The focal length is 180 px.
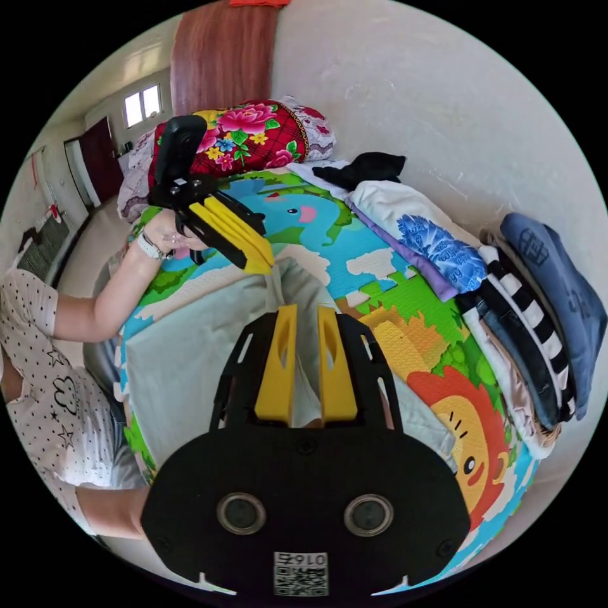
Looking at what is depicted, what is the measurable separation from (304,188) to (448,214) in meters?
0.638

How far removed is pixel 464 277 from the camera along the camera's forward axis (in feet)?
0.928

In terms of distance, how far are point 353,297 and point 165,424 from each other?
42.3 centimetres

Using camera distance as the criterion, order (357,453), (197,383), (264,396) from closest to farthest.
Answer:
(357,453)
(264,396)
(197,383)

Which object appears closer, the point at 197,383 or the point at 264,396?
the point at 264,396

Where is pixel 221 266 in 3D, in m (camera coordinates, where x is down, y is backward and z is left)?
(-0.102, -0.386, 0.200)

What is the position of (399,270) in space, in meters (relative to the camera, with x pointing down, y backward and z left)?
(-0.104, -0.426, -0.249)

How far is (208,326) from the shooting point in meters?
0.291

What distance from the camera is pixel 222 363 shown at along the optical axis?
255mm

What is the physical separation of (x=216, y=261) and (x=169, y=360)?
0.253 m

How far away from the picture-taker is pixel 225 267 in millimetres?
386

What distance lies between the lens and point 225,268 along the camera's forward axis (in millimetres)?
384

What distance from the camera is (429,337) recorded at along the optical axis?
0.321 m

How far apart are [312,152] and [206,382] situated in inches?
46.77

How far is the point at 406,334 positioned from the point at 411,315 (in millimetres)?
55

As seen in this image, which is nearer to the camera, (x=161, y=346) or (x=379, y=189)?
(x=161, y=346)

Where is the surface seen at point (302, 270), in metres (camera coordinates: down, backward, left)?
(-0.082, -0.364, 0.007)

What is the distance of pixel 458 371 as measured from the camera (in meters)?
0.280

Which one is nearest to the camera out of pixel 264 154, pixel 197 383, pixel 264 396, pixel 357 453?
pixel 357 453

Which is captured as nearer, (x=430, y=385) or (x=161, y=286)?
(x=430, y=385)

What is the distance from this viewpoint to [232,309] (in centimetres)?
31.2

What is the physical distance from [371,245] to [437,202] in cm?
50.0

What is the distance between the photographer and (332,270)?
0.405m
